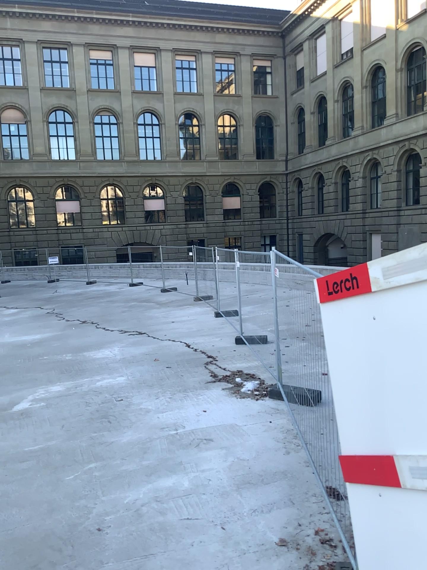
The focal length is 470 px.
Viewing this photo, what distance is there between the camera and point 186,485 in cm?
426

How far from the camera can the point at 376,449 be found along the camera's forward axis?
7.76ft

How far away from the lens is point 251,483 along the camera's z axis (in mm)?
4266

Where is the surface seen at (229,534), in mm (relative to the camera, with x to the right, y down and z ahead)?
(127, 1965, 3621)

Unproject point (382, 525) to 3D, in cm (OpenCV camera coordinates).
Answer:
(85, 124, 236)

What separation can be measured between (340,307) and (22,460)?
3772 millimetres

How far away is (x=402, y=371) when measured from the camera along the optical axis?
7.12 feet

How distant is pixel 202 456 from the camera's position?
474 cm

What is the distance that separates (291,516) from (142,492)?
1.32 m

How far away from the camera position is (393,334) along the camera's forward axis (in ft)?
7.25

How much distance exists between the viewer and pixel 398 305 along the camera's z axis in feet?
7.16

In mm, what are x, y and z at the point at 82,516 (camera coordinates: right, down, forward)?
(-1074, 1959, 3879)

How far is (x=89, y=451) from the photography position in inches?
192

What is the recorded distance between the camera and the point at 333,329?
268 centimetres
